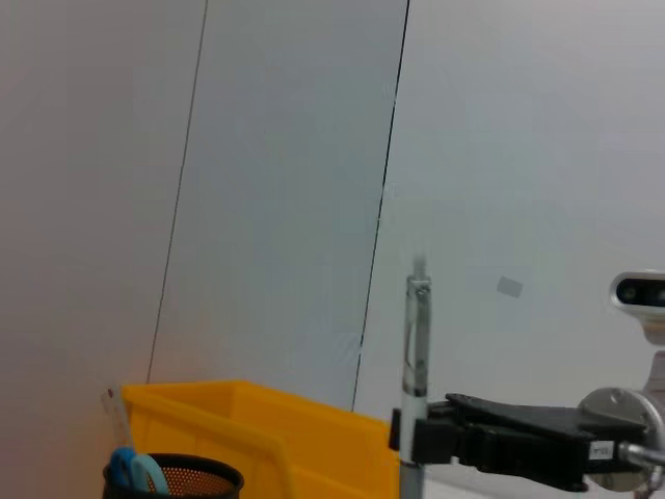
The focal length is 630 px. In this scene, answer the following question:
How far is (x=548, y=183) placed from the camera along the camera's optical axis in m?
0.828

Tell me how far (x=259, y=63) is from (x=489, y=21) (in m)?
0.390

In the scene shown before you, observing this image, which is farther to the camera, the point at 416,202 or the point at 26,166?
the point at 416,202

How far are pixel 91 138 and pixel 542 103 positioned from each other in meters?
0.590

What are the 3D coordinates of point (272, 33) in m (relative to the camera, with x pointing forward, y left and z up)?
(0.680, 0.056, 0.233)

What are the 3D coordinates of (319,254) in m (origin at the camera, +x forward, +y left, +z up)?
(0.802, 0.007, -0.003)

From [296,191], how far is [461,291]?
280mm

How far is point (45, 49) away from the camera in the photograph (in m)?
0.459

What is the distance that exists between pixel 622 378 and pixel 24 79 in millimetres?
703

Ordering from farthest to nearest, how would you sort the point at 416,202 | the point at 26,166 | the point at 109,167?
1. the point at 416,202
2. the point at 109,167
3. the point at 26,166

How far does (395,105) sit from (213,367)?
19.47 inches

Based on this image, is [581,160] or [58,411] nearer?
[58,411]

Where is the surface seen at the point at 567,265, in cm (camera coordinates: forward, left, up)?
(80.6, -30.7, -1.7)

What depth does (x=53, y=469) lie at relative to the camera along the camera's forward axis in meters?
0.495

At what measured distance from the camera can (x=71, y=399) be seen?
0.503 metres

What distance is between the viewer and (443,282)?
87.8 centimetres

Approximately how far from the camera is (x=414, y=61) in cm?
93.4

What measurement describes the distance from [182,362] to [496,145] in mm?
515

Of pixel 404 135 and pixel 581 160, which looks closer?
pixel 581 160

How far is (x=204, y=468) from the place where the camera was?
1.375ft

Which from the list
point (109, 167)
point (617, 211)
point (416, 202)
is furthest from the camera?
point (416, 202)

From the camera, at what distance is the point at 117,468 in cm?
37.4

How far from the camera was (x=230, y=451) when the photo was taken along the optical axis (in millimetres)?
466
